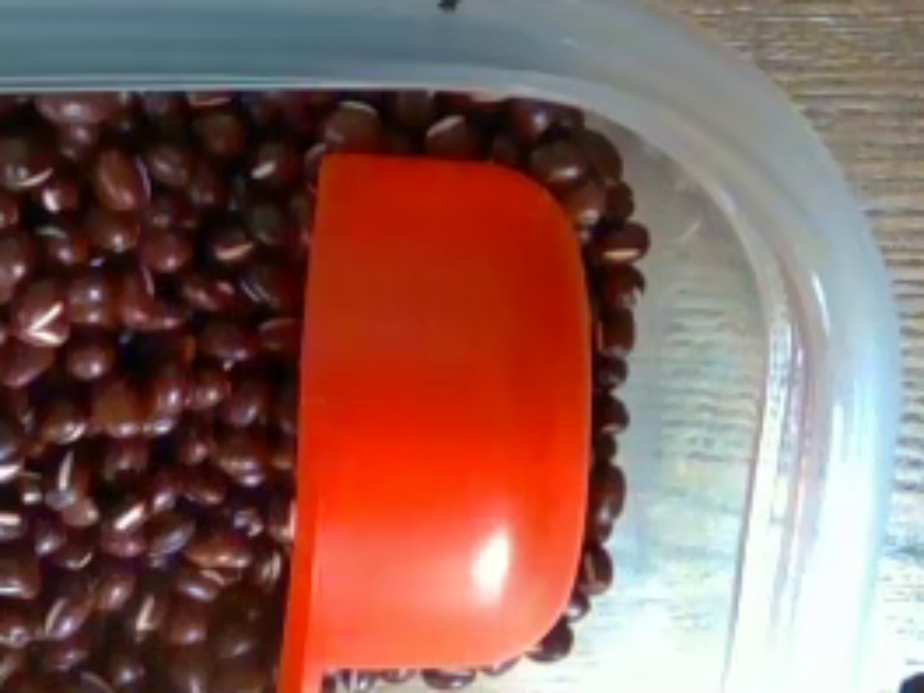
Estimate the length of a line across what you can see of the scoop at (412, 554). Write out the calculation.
Real span ≈ 2.9 cm
Edge pixels: (295, 543), (574, 570)
Span in pixels = sqrt((574 - 295)^2 + (570 - 543)^2) = 280 px
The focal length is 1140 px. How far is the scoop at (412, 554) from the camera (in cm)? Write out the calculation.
Distance from the camera = focal length * real span / span in pixels = 1140 * 2.9 / 280 = 11.8 cm
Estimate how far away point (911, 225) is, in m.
0.174
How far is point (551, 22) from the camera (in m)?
0.091
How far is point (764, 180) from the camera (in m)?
0.095
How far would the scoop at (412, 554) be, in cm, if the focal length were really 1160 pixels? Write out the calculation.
Distance from the camera = focal length * real span / span in pixels = 1160 * 2.9 / 280 = 12.0 cm
